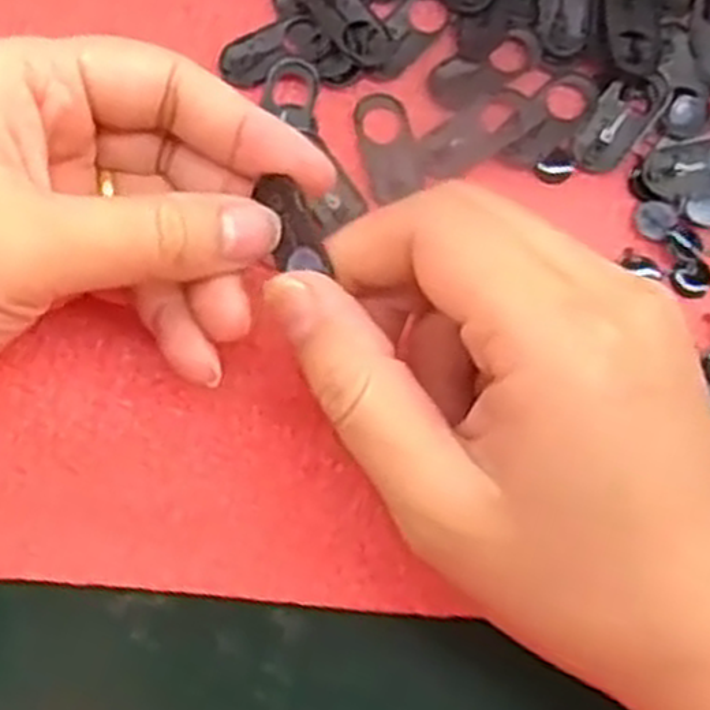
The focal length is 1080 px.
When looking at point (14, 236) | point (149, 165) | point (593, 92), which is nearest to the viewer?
point (14, 236)

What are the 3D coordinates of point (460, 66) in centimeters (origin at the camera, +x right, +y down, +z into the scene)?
(2.8, -7.8, 29.0)

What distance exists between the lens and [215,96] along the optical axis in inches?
9.47

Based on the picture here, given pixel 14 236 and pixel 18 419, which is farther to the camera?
pixel 18 419

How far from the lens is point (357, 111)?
11.29 inches

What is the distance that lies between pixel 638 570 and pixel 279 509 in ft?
0.296

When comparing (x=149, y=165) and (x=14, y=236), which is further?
(x=149, y=165)

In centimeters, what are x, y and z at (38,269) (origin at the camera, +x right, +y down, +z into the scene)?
(-6.3, -1.7, 21.0)

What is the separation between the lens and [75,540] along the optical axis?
27.1 centimetres

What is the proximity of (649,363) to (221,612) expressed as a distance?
0.418 feet

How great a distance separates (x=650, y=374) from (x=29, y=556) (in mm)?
153

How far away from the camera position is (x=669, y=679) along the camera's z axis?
0.759 feet

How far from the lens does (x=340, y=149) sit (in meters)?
0.285

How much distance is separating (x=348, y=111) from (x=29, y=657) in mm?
162

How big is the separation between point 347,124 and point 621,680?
146 millimetres

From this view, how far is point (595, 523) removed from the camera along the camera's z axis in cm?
22.2

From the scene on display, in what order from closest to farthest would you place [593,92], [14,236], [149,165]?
[14,236] < [149,165] < [593,92]

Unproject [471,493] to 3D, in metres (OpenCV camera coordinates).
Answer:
(0.022, 0.027, 0.222)

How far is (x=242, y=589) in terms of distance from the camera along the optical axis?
0.275 metres

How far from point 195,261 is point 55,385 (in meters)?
0.065

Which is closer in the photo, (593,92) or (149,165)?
(149,165)

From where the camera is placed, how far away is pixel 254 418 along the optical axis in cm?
27.9

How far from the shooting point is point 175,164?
25.9 cm
